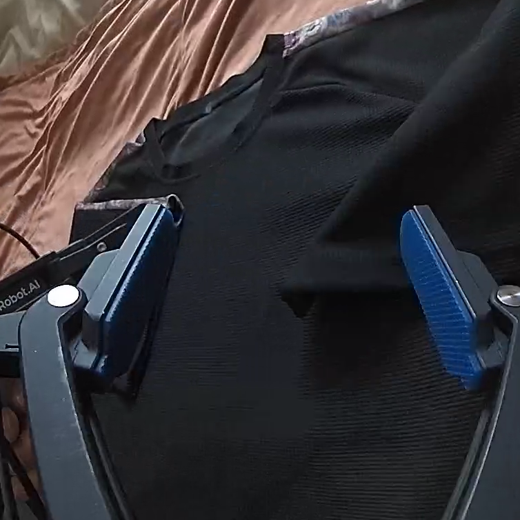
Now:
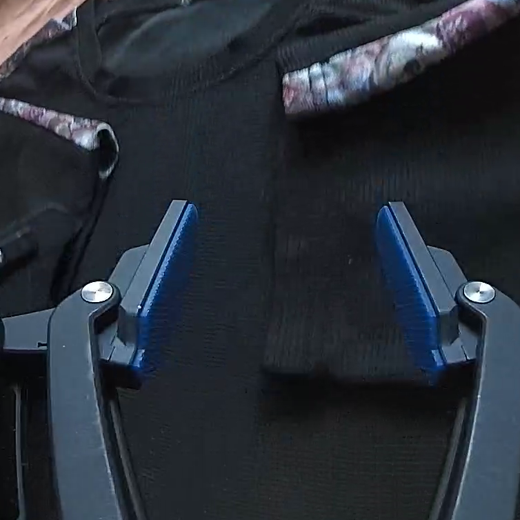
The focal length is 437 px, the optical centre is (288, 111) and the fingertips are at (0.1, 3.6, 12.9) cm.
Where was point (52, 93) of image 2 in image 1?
[137, 188]
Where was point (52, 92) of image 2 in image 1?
[137, 187]
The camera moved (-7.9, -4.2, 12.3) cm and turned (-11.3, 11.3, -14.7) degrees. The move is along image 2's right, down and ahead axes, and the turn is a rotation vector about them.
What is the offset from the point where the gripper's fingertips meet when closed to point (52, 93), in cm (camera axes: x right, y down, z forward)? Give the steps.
In image 1: (137, 188)
Lens distortion: too large to triangulate
Estimated depth ~ 28.5 cm
Right of the camera ~ -17.2 cm
Down from the camera ~ -1.3 cm
From the fingertips = (right, down, depth) - fingertips = (-17.2, -1.3, 28.5) - (0.1, 3.6, 12.9) = (-17.3, -4.9, 15.6) cm
Between the fingers? no
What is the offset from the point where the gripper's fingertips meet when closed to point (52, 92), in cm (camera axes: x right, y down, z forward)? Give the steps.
In image 1: (137, 187)
Lens distortion: too large to triangulate
Estimated depth ~ 28.6 cm
Right of the camera ~ -17.2 cm
Down from the camera ~ -1.4 cm
From the fingertips = (right, down, depth) - fingertips = (-17.2, -1.4, 28.6) - (0.1, 3.6, 12.9) = (-17.3, -5.0, 15.7) cm
Between the fingers? no
